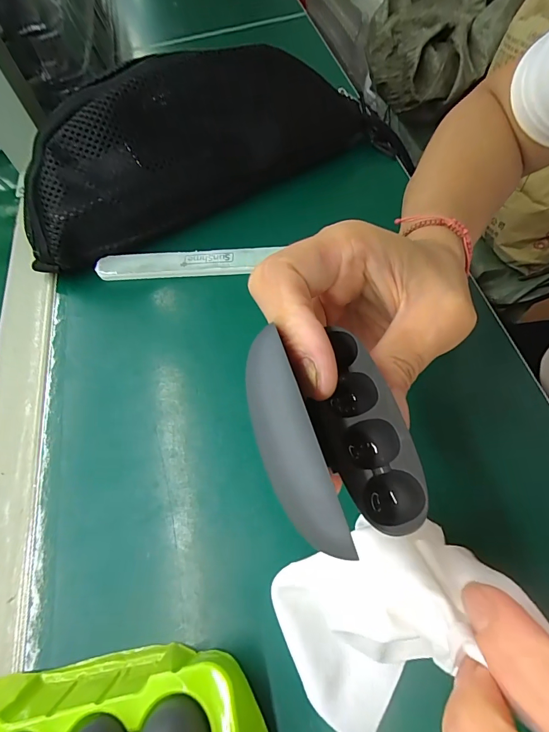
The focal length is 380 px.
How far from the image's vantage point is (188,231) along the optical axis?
311 mm

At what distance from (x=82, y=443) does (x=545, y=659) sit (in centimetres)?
22.8

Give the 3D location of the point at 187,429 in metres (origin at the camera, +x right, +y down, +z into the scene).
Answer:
(-0.053, 0.039, 0.230)

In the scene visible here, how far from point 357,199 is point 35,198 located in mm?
259

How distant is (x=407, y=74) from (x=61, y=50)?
0.92 m

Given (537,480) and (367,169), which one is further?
(367,169)

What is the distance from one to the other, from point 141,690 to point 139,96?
32.9 centimetres

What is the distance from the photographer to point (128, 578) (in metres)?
0.19

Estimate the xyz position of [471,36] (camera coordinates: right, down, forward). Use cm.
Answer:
(46.6, -78.1, 89.2)

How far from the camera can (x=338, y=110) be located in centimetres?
32.5

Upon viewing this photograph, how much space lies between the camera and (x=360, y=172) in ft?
1.12

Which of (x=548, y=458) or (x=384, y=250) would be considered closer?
(x=384, y=250)

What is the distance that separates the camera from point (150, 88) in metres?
0.26

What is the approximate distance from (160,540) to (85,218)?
21.9cm

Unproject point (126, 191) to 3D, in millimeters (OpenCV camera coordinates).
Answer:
(-104, -123, 266)

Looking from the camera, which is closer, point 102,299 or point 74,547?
point 74,547

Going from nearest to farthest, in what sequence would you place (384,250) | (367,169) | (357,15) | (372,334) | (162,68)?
(384,250) < (372,334) < (162,68) < (367,169) < (357,15)

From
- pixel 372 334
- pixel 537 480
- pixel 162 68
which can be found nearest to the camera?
pixel 372 334

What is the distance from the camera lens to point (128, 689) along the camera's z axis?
15.4 centimetres

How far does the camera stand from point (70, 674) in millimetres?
172

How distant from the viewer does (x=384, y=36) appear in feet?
3.11

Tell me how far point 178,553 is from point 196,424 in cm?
7.1

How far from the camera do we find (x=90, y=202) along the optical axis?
0.26 metres
